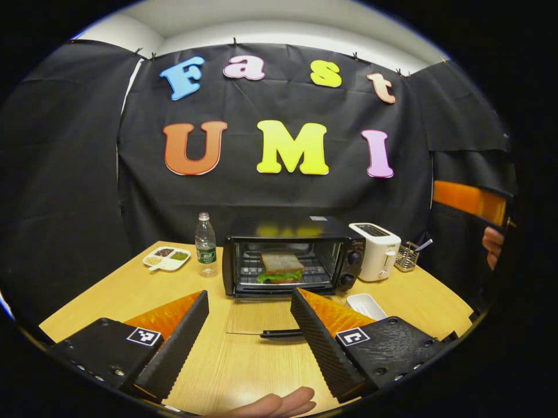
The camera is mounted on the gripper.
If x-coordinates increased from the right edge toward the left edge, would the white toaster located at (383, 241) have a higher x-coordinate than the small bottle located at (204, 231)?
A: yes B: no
B
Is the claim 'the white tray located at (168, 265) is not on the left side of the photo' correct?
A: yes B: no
B
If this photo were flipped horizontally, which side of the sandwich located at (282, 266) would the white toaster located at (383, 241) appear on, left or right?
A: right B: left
B
